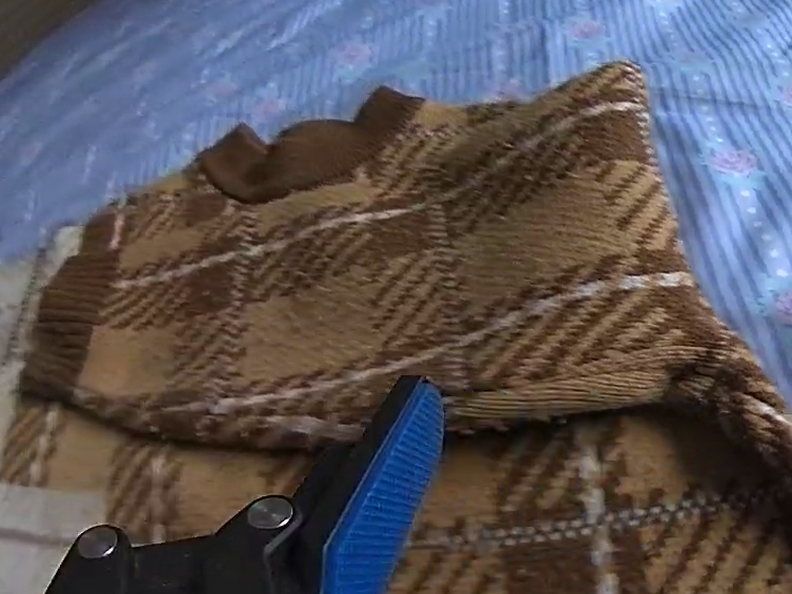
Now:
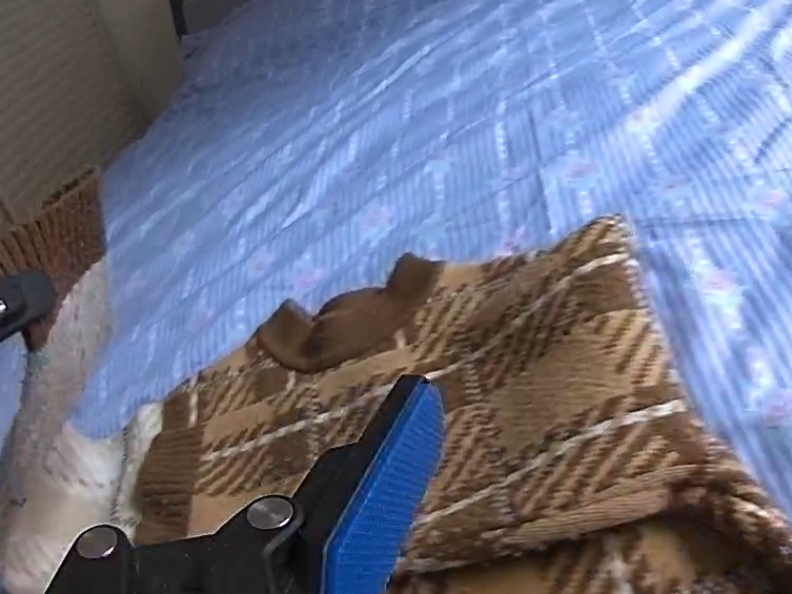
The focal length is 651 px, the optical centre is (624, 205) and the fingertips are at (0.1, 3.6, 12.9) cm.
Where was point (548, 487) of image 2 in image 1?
[517, 351]
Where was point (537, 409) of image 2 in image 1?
[513, 259]
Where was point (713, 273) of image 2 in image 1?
[729, 153]
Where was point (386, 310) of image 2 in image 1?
[350, 143]
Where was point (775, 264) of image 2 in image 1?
out of view
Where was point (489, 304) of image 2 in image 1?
[471, 141]
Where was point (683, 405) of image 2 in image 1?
[690, 279]
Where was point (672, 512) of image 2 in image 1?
[668, 403]
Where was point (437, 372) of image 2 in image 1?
[398, 210]
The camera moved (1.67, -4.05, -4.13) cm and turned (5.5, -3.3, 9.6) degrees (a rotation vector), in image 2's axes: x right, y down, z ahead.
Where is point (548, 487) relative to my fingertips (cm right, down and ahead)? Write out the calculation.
Same point in image 1: (517, 351)
Lens distortion: too large to triangulate
Depth by eye ≈ 23.3 cm
Right of the camera ≈ -2.9 cm
Down from the camera ≈ 10.9 cm
From the fingertips = (right, down, depth) - fingertips = (-2.9, 10.9, 23.3) - (0.1, 3.6, 12.9) = (-3.0, 7.3, 10.4) cm
If I closed now, would that point be between the fingertips? no
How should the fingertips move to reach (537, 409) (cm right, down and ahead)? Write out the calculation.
Same point in image 1: (513, 259)
Lens distortion: too large to triangulate
Depth by eye ≈ 26.3 cm
Right of the camera ≈ -3.7 cm
Down from the camera ≈ 8.6 cm
From the fingertips = (right, down, depth) - fingertips = (-3.7, 8.6, 26.3) - (0.1, 3.6, 12.9) = (-3.8, 5.0, 13.4) cm
If I closed now, would that point be between the fingertips? no
